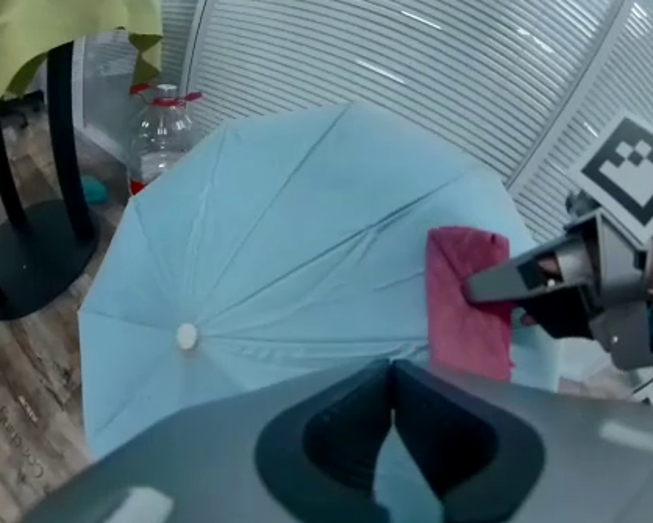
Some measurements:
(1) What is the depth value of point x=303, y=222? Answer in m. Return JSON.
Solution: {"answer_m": 0.238}
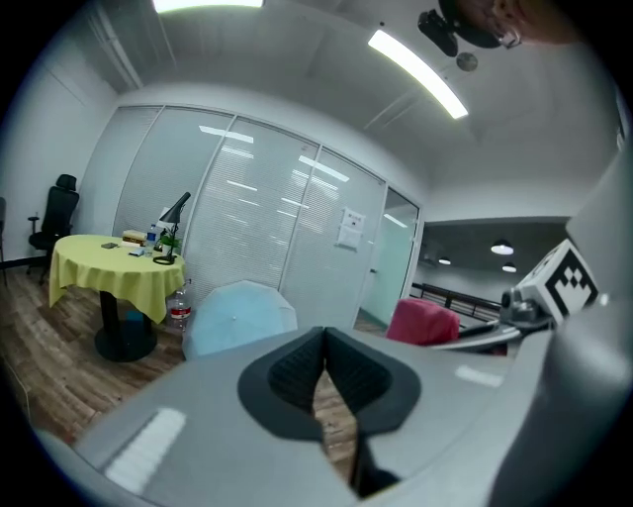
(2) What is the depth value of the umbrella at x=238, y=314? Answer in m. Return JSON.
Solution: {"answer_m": 1.030}
